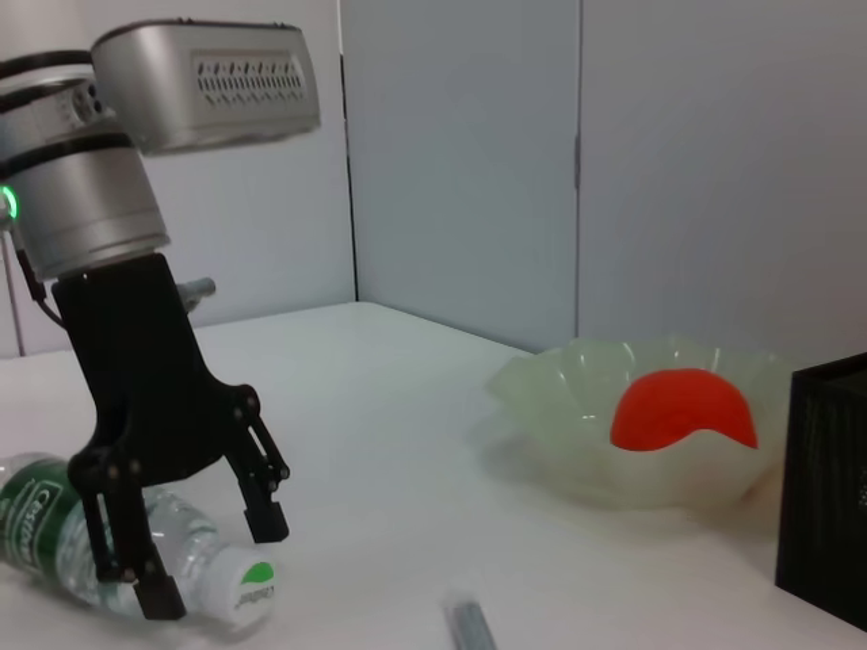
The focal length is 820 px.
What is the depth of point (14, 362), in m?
0.831
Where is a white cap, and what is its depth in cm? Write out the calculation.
Pixel: (236, 595)
Edges: (204, 579), (274, 595)
Span in the image = sqrt((274 - 204)^2 + (595 - 579)^2) = 72 px
Real span ≈ 3.2 cm
Distance = focal length * real span / span in the image = 820 * 3.2 / 72 = 36.4 cm
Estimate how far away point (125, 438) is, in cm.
32.1
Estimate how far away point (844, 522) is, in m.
0.371
